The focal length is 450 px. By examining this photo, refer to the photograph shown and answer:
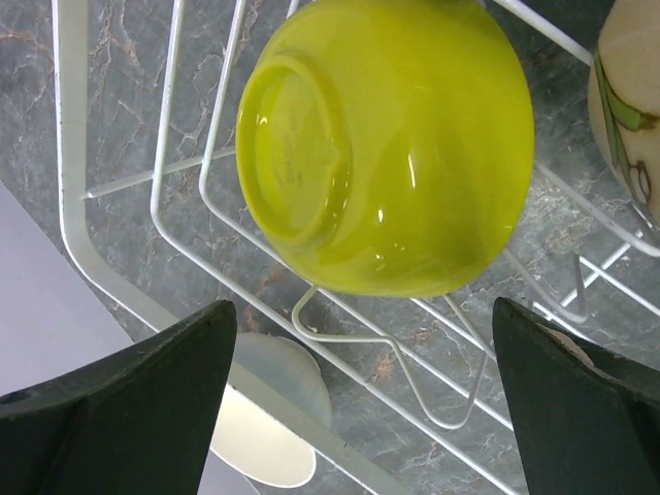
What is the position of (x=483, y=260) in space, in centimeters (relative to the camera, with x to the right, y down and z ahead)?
(4.8, 0.4, 13.5)

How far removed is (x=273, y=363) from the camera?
289 mm

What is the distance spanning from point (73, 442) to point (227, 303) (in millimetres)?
74

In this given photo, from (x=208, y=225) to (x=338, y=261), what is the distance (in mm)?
209

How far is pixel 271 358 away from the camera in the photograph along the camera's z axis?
0.292 meters

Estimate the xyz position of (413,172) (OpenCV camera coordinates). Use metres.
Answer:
(0.022, -0.019, 0.114)

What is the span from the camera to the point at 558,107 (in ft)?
0.587

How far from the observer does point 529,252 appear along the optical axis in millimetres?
214

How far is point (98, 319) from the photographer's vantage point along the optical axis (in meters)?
0.523

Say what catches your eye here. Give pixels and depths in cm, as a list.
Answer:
- white bowl (264, 433): 34.0 cm

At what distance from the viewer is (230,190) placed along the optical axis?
0.975ft

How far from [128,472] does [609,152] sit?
129 mm

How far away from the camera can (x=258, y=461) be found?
33.6 centimetres

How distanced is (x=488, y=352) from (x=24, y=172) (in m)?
0.411

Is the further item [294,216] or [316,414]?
[316,414]

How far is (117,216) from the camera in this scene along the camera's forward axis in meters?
0.374

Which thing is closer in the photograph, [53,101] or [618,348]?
[618,348]

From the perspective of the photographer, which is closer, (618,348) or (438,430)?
(618,348)
